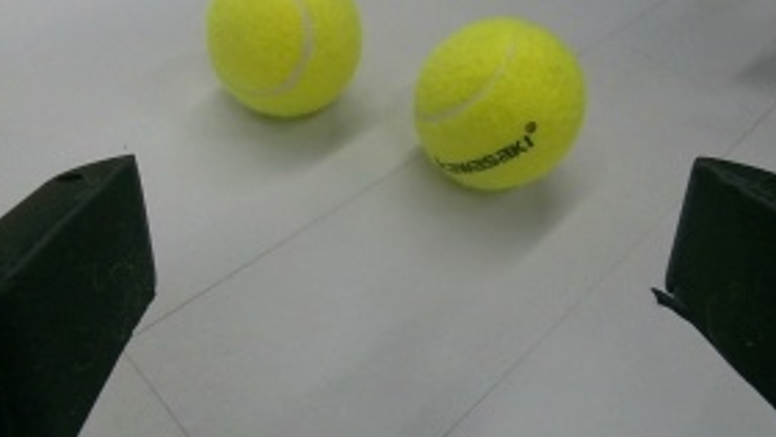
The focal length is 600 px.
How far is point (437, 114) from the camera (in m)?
0.222
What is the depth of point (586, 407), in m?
0.194
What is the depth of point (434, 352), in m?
0.202
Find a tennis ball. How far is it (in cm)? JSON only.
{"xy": [280, 15], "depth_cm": 22.7}
